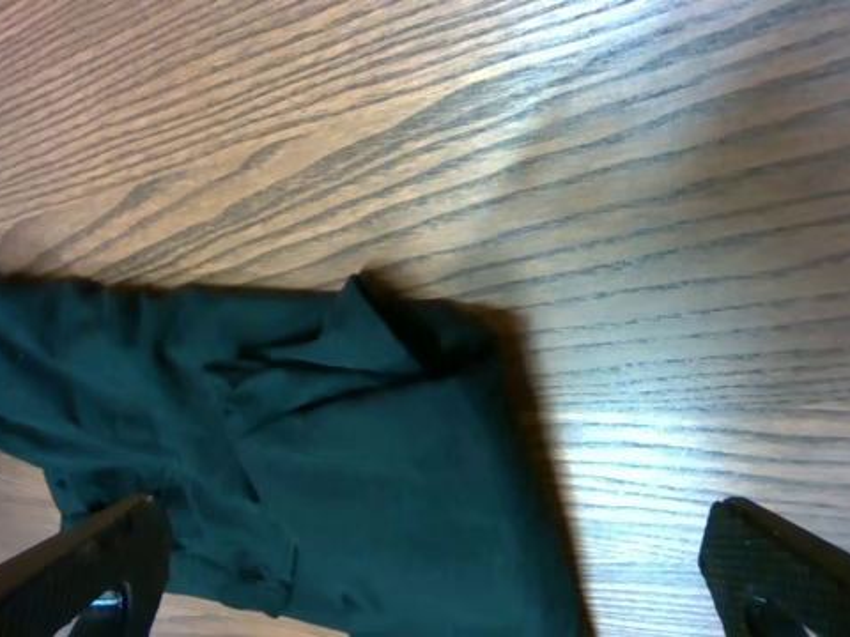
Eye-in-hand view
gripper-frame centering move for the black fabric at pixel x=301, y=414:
0.056 m left and 0.063 m down
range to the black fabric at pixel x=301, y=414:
0.235 m
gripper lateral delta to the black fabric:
0.056 m left
